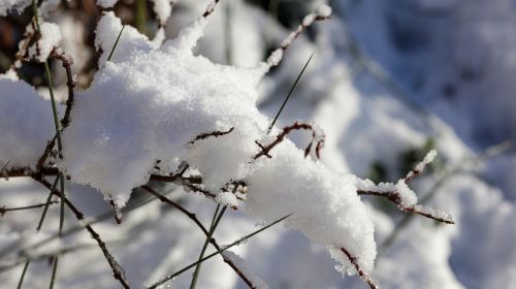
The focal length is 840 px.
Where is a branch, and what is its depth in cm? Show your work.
Location: (410, 207)
Edge pixels: (358, 190), (454, 222)
Span in pixels = sqrt((454 - 358)**2 + (222 - 190)**2) = 101 px
Real span ~ 5.7 cm
Distance from the camera = focal length * real span / span in pixels = 840 * 5.7 / 101 = 47.4 cm
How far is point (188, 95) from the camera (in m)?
0.52
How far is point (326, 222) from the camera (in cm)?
49.8
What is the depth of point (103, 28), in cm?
56.5
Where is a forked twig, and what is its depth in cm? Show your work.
Location: (286, 132)
Edge pixels: (258, 146), (323, 134)
Span in pixels = sqrt((323 - 258)**2 + (146 - 134)**2) = 66 px
Real span ~ 3.5 cm
Distance from the camera = focal length * real span / span in pixels = 840 * 3.5 / 66 = 44.5 cm
